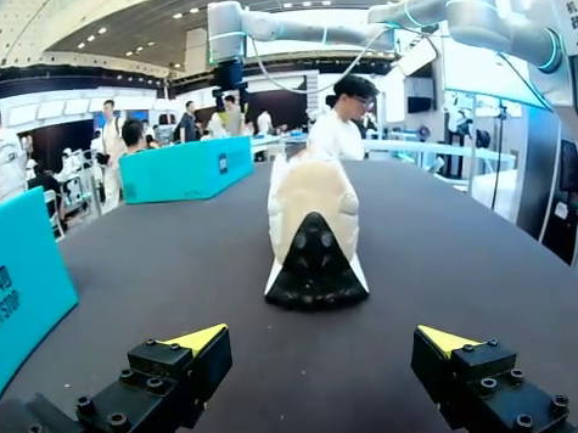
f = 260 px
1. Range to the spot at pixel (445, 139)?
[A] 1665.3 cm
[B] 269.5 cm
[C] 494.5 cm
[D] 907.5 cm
[B] 269.5 cm
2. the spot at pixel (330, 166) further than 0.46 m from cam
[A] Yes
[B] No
[B] No
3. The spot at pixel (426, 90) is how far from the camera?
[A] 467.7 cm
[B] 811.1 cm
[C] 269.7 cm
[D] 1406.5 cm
[A] 467.7 cm
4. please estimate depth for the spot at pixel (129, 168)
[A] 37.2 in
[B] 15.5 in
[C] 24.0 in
[C] 24.0 in
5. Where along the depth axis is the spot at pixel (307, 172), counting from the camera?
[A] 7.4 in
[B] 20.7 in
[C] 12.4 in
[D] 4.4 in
[A] 7.4 in
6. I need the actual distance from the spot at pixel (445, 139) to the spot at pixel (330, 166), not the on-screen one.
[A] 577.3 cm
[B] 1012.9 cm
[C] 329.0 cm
[C] 329.0 cm
